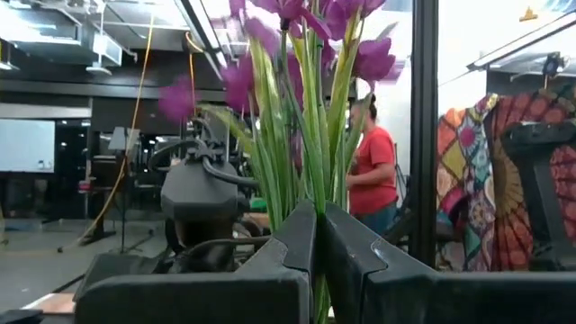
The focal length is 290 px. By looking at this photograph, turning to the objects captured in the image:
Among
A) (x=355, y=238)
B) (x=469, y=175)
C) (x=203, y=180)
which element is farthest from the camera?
(x=469, y=175)

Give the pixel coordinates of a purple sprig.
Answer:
[309, 111]

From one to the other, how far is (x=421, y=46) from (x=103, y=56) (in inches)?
172.74

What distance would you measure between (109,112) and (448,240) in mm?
4535

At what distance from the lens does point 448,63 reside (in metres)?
3.584

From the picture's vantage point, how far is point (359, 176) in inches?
78.62

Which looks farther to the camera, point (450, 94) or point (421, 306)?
point (450, 94)

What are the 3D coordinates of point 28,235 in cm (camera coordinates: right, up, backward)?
(-350.5, -94.4, -384.9)

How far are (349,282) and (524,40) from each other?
3708mm

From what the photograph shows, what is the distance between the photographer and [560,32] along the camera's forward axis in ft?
8.339

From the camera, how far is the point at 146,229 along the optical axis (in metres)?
4.358

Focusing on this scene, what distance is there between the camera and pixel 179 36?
157.14 inches

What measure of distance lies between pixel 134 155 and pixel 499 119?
3985mm

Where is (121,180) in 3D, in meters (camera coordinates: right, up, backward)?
(-2.110, -0.197, -3.617)

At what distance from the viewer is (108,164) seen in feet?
11.765

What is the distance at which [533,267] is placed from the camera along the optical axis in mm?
535

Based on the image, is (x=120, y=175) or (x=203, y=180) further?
(x=120, y=175)

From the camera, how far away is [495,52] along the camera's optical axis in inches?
122.55
